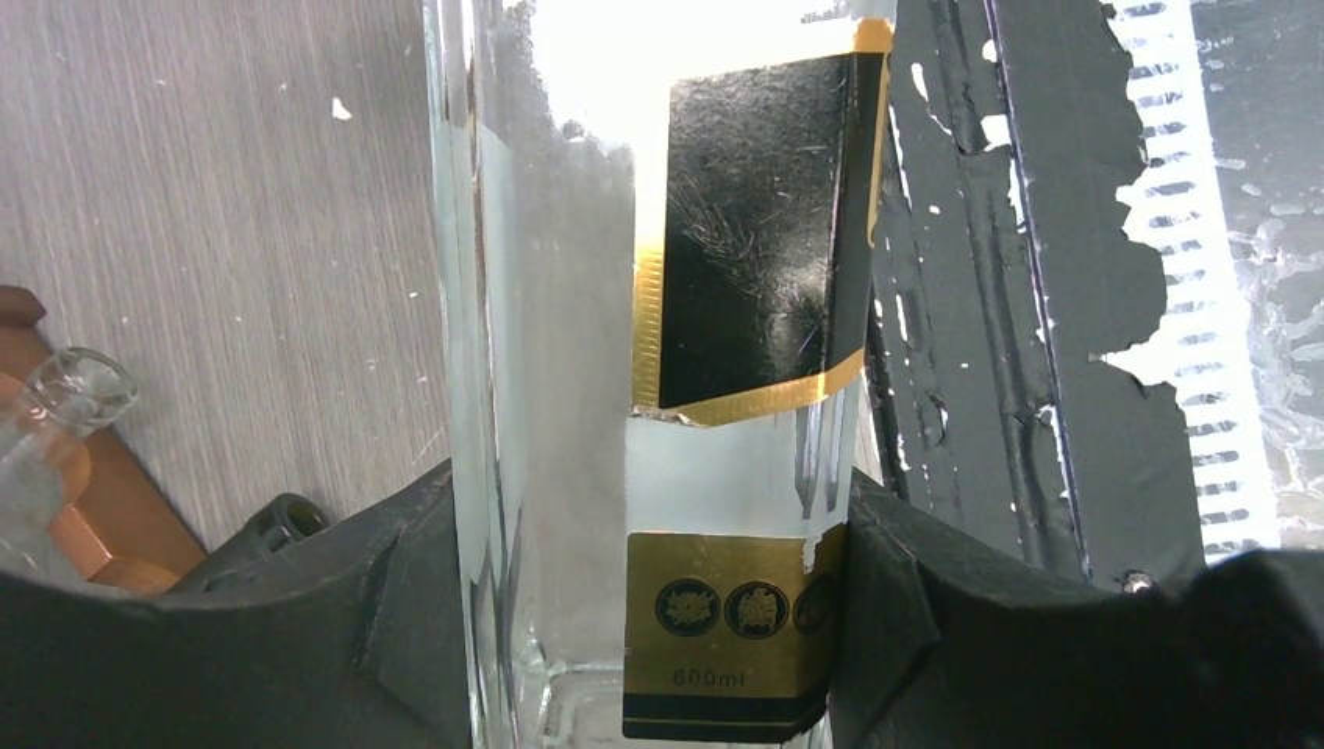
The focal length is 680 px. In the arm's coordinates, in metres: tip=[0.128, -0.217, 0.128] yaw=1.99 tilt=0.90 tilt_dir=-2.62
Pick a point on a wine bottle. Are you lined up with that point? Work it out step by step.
Wine bottle: at (703, 312)
Where the gripper would land if it went straight down: (650, 459)
Gap right in the picture ≈ 0.016 m
Gap up in the picture ≈ 0.026 m
Picture right, in the arm's axes = (cos(yaw), sin(yaw)) = (cos(1.99), sin(1.99)) = (-0.407, 0.913)
Picture up, in the arm's axes = (-sin(yaw), cos(yaw)) = (-0.913, -0.407)
Move = gap right × picture right + gap up × picture up = 0.016 × (-0.407, 0.913) + 0.026 × (-0.913, -0.407) = (-0.030, 0.004) m
New position = tip + move = (0.128, -0.217) + (-0.030, 0.004) = (0.098, -0.213) m
Distance to move = √((-0.030)² + 0.004²) = 0.030 m
Lined up (within 0.02 m)? 0.030 ≥ 0.02, so no
